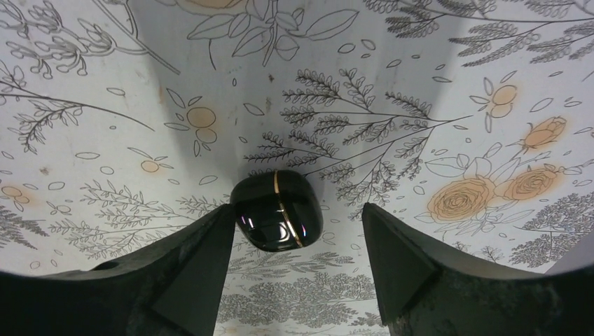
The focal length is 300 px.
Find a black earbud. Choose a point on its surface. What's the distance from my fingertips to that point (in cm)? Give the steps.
Where the fingertips would meet: pixel (298, 208), depth ≈ 14.9 cm
Black earbud: pixel (275, 203), depth ≈ 14.5 cm
Ahead = object depth - fingertip depth = 14.5 - 14.9 = -0.4 cm
Right of the fingertips ≈ -1.1 cm
Down from the fingertips ≈ -0.3 cm
Total distance = √(ahead² + right² + down²) = √((-0.4)² + (-1.1)² + (-0.3)²) = 1.2 cm
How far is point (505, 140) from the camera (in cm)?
15.5
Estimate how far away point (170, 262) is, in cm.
7.7
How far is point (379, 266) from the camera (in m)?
0.12
